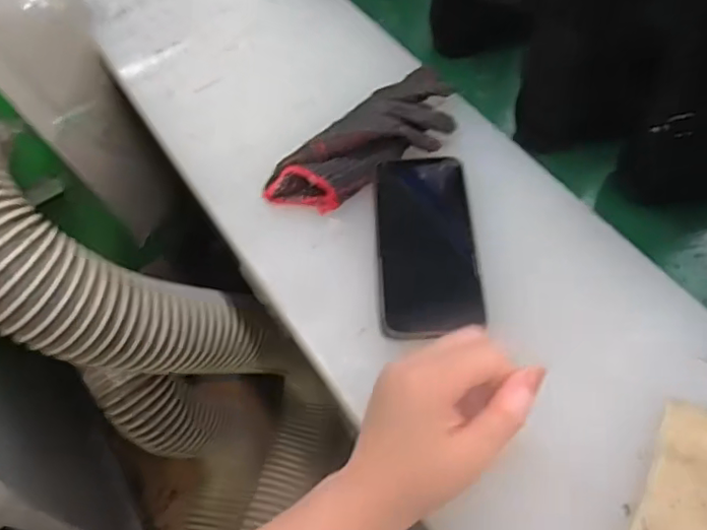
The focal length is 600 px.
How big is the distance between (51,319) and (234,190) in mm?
222

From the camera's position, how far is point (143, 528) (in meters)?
1.099

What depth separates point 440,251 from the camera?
1.530 ft

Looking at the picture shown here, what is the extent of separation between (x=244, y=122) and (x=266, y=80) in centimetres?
5.3

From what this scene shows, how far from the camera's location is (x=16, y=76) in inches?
24.54

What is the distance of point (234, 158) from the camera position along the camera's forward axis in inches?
21.04

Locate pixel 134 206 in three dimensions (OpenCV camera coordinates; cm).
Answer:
(-29.3, -7.8, 81.7)

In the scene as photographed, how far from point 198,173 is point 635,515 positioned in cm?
41.7

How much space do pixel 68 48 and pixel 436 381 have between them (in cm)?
56.6

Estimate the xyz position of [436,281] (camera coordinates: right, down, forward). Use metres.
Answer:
(0.063, 0.013, 0.457)

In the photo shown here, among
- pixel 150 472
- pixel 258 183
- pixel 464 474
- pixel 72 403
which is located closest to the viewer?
pixel 464 474

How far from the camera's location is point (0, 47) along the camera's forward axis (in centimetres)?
60.5

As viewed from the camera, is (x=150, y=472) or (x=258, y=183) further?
(x=150, y=472)

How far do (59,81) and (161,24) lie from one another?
0.413ft

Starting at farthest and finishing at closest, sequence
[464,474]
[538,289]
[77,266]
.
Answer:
1. [77,266]
2. [538,289]
3. [464,474]

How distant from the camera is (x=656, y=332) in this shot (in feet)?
1.363

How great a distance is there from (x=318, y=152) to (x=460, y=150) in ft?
0.392

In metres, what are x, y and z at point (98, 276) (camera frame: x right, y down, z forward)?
(-0.249, 0.011, 0.596)

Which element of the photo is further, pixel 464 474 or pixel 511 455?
pixel 511 455

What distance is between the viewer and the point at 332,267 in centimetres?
45.3

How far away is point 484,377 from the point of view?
0.304m

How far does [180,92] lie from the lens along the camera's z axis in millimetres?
580
